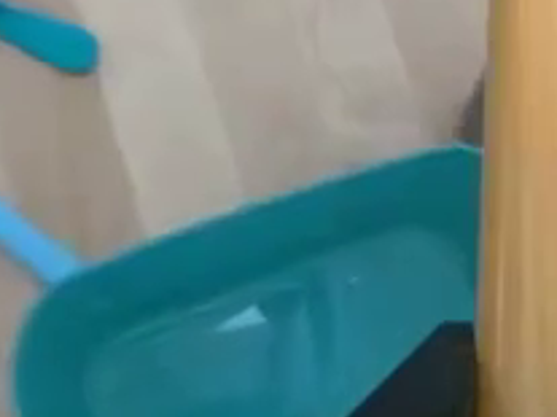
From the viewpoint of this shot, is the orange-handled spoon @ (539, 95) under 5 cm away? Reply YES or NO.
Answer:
NO.
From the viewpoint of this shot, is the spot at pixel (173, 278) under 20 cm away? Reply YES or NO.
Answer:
NO.
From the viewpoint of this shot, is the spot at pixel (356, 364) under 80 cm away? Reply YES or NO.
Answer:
YES.
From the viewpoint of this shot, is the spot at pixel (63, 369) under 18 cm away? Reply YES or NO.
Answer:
NO.
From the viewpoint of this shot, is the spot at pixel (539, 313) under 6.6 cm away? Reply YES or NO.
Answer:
NO.
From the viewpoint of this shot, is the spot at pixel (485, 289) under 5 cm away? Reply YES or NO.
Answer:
NO.
